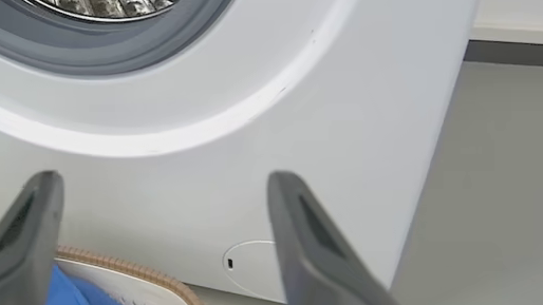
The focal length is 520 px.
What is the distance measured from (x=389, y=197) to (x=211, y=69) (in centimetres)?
18.2

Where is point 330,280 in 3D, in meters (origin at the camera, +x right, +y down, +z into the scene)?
(0.009, 0.020, 0.086)

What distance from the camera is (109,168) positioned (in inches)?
19.53

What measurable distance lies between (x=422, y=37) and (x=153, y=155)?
0.794 ft

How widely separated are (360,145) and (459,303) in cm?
33.1

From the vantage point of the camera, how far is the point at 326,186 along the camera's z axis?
466 millimetres

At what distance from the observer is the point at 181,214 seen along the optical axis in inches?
20.76

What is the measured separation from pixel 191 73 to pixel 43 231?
1.151ft

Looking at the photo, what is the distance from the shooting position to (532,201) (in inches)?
30.97

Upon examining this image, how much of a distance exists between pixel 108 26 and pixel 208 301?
0.357 m

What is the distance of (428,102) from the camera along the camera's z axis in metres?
0.394

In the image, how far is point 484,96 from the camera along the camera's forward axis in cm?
96.0

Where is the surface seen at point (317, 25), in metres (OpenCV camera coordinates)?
(0.030, -0.089, 0.382)

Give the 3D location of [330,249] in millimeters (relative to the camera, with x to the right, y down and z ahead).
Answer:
(9, 16, 92)

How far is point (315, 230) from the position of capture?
0.316 feet

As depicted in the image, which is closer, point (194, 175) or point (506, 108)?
point (194, 175)

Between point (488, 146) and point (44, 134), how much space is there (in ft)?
2.165

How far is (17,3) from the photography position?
469 millimetres

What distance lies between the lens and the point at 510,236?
0.741 metres
